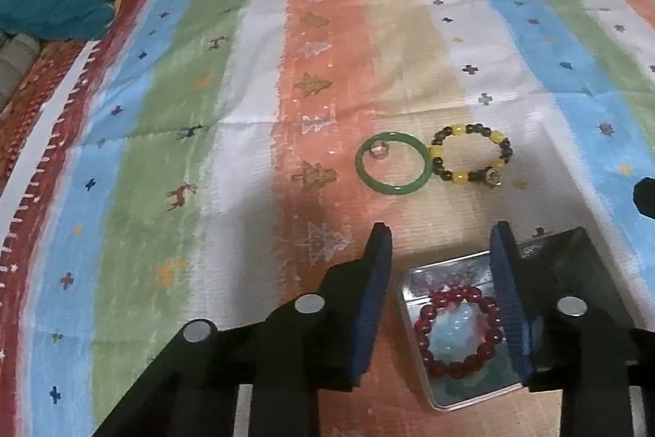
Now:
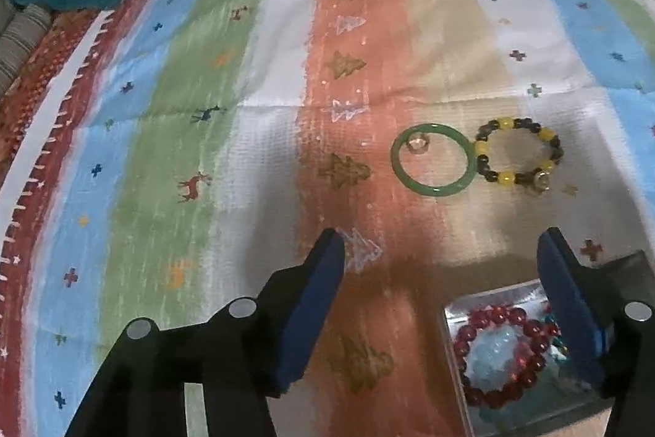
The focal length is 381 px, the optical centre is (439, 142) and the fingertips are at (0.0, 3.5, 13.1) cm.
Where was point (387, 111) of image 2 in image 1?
[351, 123]
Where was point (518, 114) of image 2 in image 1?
[470, 121]
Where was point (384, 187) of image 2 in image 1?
[349, 188]
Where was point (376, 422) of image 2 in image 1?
[349, 398]
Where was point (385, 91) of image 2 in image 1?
[350, 106]
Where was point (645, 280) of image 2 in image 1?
[590, 260]
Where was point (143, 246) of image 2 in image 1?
[135, 250]
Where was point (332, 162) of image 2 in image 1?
[303, 169]
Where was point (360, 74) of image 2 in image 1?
[327, 92]
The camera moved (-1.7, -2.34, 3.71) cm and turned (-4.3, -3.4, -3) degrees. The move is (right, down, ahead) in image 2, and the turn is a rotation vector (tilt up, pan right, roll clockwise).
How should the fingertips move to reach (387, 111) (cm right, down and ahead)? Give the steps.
Same point in image 1: (351, 123)
Lens distortion: too large to triangulate
Depth by eye ~ 34.3 cm
Right of the camera = (x - centre x) * depth / focal length = (387 - 439) * 34.3 / 381 = -4.7 cm
Down from the camera = (y - centre y) * depth / focal length = (111 - 142) * 34.3 / 381 = -2.8 cm
From the fingertips = (right, down, depth) - fingertips = (-4.7, -2.8, 34.3) - (0.0, 3.5, 13.1) = (-4.7, -6.3, 21.2) cm
Between the fingers? no
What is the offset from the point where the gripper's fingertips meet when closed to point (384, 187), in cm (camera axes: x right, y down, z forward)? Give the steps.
Same point in image 1: (349, 188)
Lens distortion: small
With the camera's turn undone = (349, 188) rotated by (4.3, 3.4, 3) degrees = (372, 155)
Shift in y = 155 - 187 = -32 px
Pixels from centre = 155 - 142 = 13 px
Depth = (focal length * move down - pixels from centre * move ahead) / shift = (381 * (-2.34) - 13 * 3.71) / (-32) = (-891.54 - 48.23) / (-32) = -939.77 / (-32) = 29.4 cm
Right of the camera ~ -4.4 cm
Down from the camera ~ 3.5 cm
From the fingertips = (right, down, depth) - fingertips = (-4.4, 3.5, 29.4) - (0.0, 3.5, 13.1) = (-4.4, 0.0, 16.3) cm
Between the fingers? no
